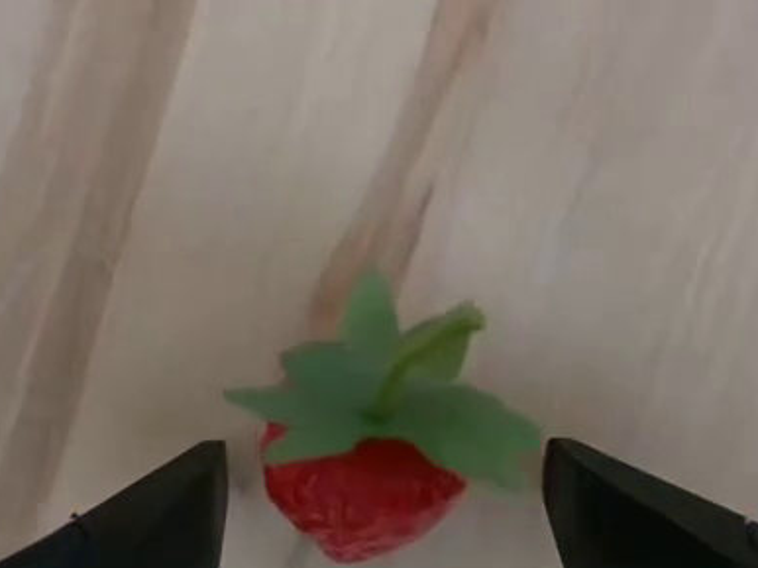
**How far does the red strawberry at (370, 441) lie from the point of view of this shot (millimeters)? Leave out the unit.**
85

